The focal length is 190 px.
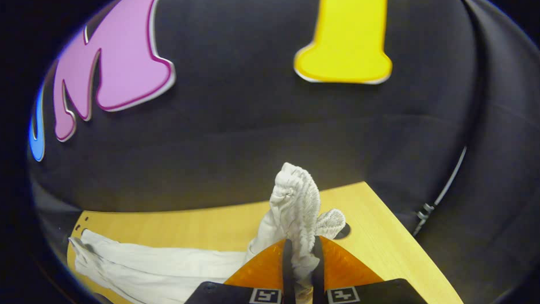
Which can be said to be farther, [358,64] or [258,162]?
[258,162]

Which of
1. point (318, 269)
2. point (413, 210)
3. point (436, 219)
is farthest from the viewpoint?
point (413, 210)

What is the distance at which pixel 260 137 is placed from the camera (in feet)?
0.955

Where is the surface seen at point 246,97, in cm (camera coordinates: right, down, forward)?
(-3.4, -8.3, 24.2)

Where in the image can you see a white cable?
[447, 185]

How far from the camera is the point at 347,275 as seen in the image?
70mm

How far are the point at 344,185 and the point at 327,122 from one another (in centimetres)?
22.2

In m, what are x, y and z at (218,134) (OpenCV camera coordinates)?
(-0.081, -0.031, 0.276)

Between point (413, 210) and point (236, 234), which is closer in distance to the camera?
point (236, 234)

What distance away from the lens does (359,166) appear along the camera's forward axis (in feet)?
1.223

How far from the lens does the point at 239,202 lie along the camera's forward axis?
1.339 feet

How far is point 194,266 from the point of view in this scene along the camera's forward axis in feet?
0.833

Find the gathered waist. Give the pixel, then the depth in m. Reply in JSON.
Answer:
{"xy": [294, 201], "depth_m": 0.165}

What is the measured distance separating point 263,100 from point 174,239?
37.5 centimetres

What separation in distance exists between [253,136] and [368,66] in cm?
21.5

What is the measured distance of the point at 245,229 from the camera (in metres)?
0.350

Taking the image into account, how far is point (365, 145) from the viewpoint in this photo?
0.329m

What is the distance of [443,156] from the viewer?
301 millimetres

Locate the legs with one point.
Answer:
[162, 276]

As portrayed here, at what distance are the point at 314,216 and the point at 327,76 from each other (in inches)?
8.04
